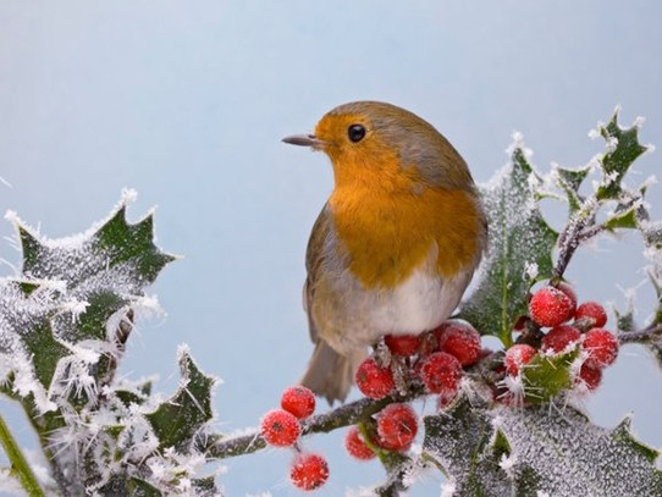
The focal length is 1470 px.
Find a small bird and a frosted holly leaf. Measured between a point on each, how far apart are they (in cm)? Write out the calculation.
Small bird: at (384, 236), depth ≈ 50.2 cm
Frosted holly leaf: at (509, 250), depth ≈ 47.7 cm
Offset in the image plane ≈ 4.1 cm
Depth offset = 50.2 - 47.7 = 2.5 cm
Straight-line distance = sqrt(offset in the image plane^2 + depth offset^2) = sqrt(4.1^2 + 2.5^2) = 4.8 cm
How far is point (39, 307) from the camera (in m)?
0.385
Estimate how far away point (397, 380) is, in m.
0.449
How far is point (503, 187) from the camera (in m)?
0.489
